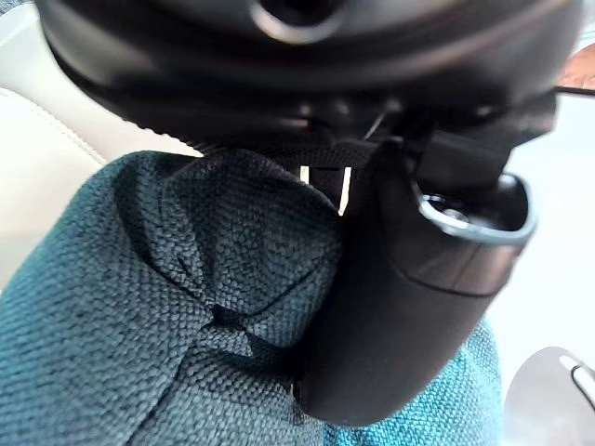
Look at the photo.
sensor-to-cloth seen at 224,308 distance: 54 millimetres
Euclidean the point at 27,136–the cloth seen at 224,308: 390 millimetres
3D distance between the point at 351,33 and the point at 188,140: 37 millimetres
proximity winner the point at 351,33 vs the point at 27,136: the point at 351,33
